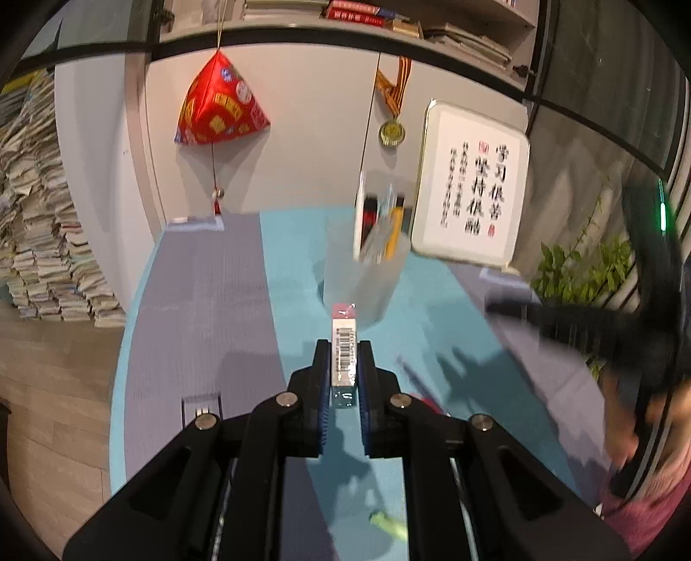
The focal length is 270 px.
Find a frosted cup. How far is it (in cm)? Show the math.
Location: (366, 285)
Edge pixels: (324, 264), (397, 283)
Size in pixels = sqrt((397 - 324)^2 + (283 - 264)^2) = 75 px
Actual size ≈ 7.0 cm
Distance from the camera = focal length * actual size / size in pixels = 270 * 7.0 / 75 = 25.2 cm
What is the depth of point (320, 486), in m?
0.158
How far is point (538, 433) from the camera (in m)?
0.193
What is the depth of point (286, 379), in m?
0.224
